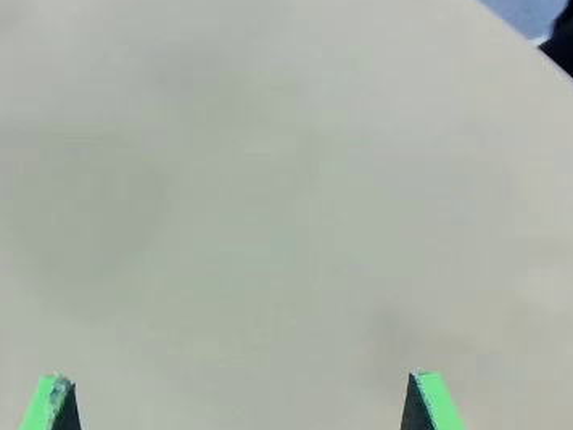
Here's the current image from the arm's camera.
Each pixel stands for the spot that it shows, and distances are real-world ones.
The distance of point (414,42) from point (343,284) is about nineteen centimetres.
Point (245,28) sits forty-three centimetres from the camera.
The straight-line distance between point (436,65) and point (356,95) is seven centimetres.
